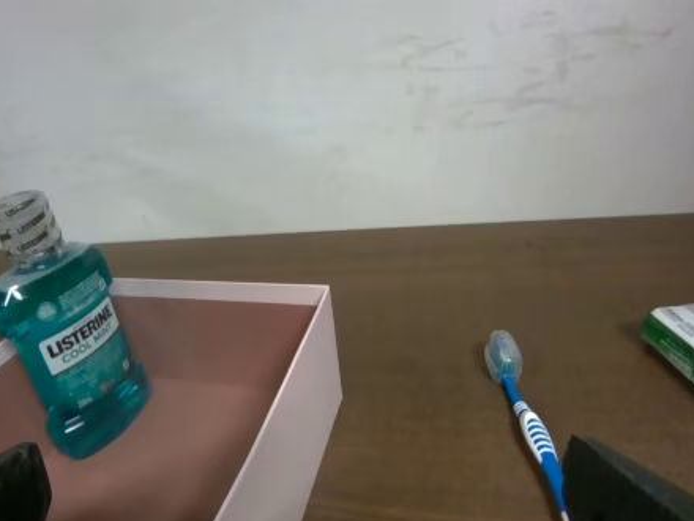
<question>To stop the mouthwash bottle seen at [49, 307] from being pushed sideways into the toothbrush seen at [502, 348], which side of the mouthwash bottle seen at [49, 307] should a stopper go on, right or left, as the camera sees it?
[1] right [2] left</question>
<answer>1</answer>
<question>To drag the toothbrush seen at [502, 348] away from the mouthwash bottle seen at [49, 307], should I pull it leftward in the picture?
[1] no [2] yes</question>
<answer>1</answer>
